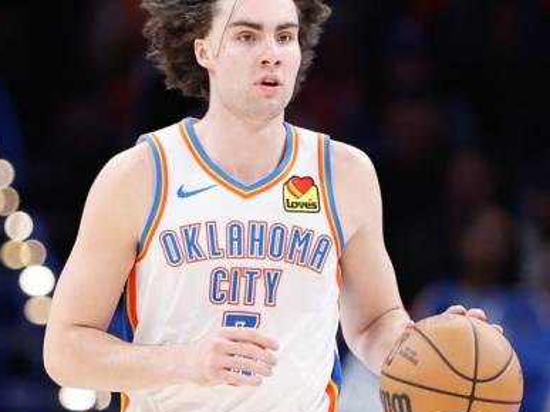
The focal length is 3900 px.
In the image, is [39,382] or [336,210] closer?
[336,210]

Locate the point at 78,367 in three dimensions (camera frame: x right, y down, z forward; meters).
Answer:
(-0.44, 0.37, 8.82)

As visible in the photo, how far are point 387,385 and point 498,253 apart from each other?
1033 cm

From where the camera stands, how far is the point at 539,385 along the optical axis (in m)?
18.9

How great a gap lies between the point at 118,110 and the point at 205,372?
1503cm

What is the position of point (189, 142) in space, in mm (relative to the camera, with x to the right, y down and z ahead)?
(-201, -149, 9203)

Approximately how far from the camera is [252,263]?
29.2 feet

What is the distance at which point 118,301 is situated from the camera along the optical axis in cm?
909

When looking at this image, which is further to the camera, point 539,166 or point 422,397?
point 539,166

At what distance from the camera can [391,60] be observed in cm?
2250

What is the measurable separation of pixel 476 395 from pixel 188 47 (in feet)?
3.77

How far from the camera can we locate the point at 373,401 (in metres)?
16.8

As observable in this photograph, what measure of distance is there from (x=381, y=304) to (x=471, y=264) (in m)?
9.91

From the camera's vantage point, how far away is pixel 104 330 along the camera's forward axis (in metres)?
8.98

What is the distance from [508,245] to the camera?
1935 cm

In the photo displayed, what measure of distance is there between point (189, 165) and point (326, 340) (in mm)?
518

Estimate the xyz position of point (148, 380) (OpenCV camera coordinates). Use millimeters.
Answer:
(-279, 384, 8586)

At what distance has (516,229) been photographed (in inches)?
821

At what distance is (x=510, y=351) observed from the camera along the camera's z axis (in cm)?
909

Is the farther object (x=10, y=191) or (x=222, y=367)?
(x=10, y=191)

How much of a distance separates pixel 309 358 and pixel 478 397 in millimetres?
400
